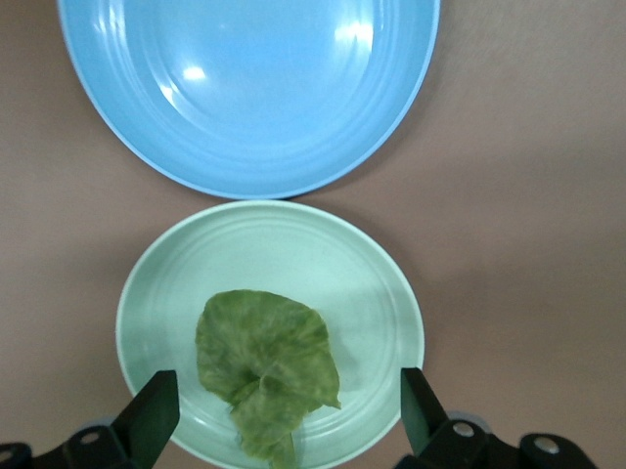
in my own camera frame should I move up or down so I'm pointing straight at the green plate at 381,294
Up
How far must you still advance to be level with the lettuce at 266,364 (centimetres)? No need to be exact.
Approximately 8 cm
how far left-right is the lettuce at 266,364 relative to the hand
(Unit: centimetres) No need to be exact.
2 cm to the left
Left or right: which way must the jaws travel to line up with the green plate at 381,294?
Right
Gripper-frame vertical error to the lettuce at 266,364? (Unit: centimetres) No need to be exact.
3 cm down
